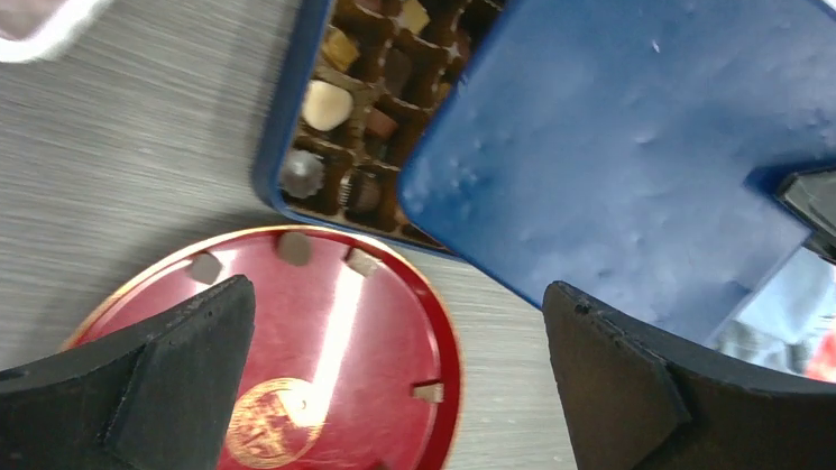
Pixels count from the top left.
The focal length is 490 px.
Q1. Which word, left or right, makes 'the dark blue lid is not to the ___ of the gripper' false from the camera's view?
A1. right

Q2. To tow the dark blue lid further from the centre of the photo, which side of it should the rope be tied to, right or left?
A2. right

